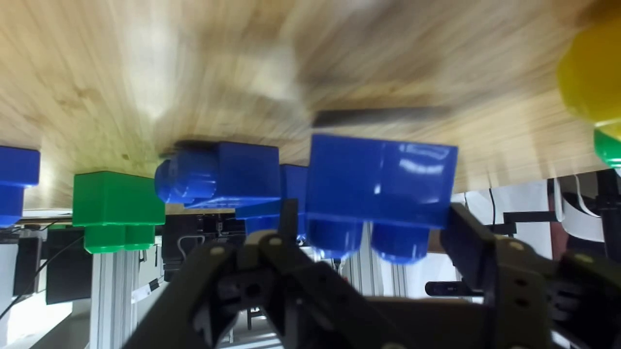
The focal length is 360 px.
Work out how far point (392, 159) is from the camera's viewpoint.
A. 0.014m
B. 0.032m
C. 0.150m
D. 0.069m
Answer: C
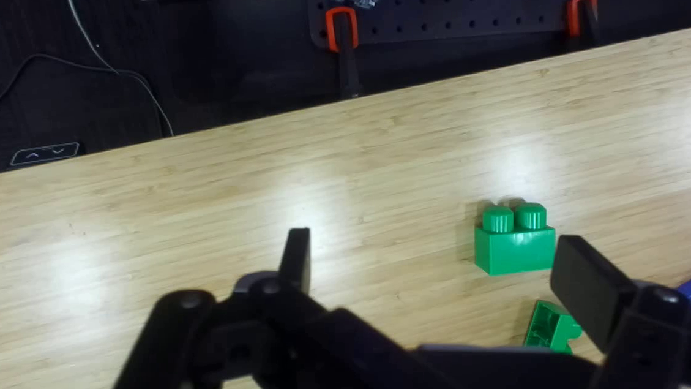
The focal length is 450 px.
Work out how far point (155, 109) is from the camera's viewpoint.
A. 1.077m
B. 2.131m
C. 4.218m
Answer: A
